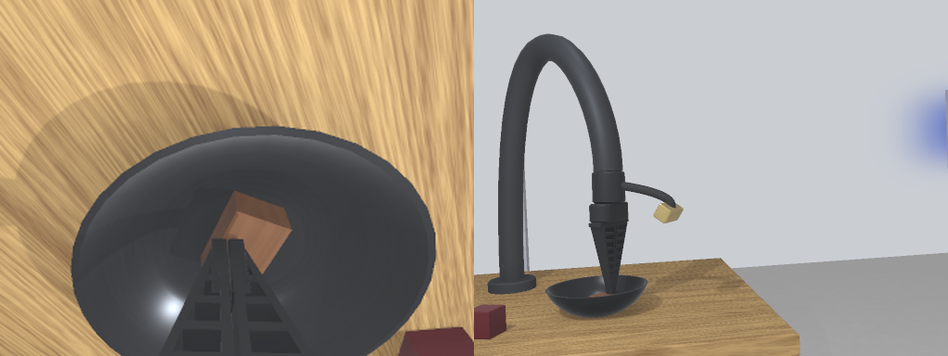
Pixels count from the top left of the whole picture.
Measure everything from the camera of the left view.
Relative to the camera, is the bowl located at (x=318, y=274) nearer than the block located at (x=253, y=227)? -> Nope.
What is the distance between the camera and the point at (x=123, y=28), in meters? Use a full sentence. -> The camera is separated from the point at (x=123, y=28) by 0.130 m.
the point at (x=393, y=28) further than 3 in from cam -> Yep.
